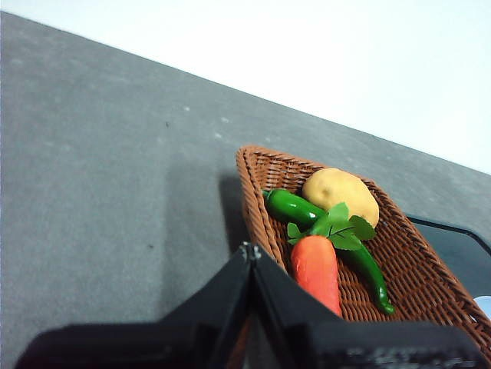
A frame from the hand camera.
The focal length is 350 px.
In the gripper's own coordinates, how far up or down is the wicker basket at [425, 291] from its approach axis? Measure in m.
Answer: Move the gripper 0.133 m down.
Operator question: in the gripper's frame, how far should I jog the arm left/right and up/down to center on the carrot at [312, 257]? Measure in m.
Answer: Move 0.049 m right and 0.085 m down.
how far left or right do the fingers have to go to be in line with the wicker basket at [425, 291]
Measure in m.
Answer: It's 0.159 m right.
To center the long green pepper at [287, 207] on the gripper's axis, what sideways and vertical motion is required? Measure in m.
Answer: Shift 0.036 m right and 0.077 m down.
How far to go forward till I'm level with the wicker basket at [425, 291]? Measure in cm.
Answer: Something like 16.2 cm.
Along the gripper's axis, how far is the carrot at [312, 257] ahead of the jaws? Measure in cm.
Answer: I'd say 14.3 cm.
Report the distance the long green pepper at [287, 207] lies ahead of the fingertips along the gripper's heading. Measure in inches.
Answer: Roughly 8.9 in.
